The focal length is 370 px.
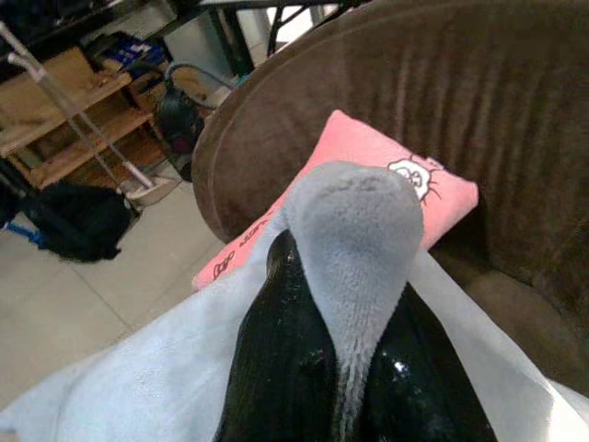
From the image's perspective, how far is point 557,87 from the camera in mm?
444

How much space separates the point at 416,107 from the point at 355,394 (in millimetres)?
578

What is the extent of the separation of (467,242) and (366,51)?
13.77 inches

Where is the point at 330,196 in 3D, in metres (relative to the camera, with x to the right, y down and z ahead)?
(0.006, -0.004, 0.062)

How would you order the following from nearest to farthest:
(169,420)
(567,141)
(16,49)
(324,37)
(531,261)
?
(169,420) → (567,141) → (531,261) → (324,37) → (16,49)

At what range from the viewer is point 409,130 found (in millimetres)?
587

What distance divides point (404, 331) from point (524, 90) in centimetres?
52.4

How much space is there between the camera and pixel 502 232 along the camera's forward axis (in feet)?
1.782

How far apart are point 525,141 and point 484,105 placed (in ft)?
0.241

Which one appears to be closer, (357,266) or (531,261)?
(357,266)

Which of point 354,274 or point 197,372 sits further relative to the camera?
point 197,372

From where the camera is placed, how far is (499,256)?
0.569 meters

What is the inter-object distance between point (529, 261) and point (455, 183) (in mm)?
158

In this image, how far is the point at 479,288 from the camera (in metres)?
0.575

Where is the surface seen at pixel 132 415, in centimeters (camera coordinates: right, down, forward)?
(-4.7, 5.7, 10.7)

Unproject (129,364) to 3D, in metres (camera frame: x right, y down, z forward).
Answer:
(-0.056, 0.049, 0.124)

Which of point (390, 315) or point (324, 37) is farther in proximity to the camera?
point (324, 37)

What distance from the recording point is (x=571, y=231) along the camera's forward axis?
1.516 feet

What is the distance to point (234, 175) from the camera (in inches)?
26.26

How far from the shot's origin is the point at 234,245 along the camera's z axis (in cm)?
56.7

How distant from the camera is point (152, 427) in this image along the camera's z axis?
0.101 meters

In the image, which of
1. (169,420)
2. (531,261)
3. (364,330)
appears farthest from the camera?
(531,261)

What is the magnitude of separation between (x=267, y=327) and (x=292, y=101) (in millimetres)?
627
